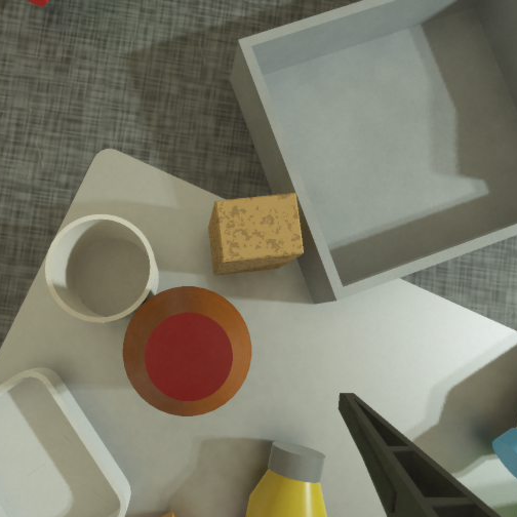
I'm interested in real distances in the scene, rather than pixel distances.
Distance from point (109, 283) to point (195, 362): 147 mm
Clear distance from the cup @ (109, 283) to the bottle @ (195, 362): 4 mm
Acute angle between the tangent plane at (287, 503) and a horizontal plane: 28°
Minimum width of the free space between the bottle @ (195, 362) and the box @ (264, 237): 17 mm
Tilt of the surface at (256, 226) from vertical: 90°
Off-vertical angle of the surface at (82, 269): 89°
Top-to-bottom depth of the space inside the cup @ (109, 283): 53 mm
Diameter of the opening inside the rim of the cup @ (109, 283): 49 mm
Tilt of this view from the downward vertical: 11°
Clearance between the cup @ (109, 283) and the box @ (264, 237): 33 mm
